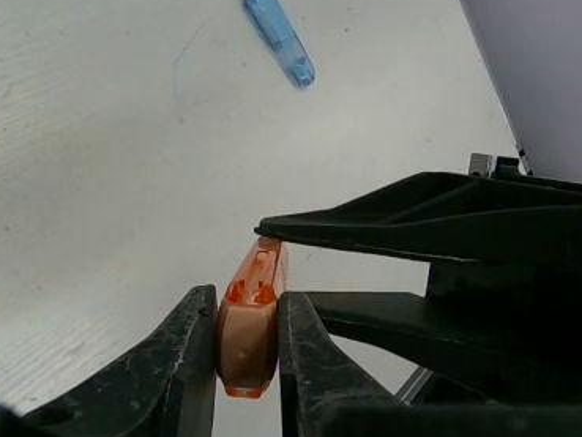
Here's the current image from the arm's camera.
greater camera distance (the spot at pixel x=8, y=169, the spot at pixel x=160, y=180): the spot at pixel x=160, y=180
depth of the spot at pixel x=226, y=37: 47.1 cm
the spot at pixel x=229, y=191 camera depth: 45.8 cm
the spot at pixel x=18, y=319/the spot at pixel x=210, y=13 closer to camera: the spot at pixel x=18, y=319
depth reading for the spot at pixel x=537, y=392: 18.2 cm
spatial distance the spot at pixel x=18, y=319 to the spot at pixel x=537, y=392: 28.6 cm
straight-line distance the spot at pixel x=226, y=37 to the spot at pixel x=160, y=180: 12.8 cm
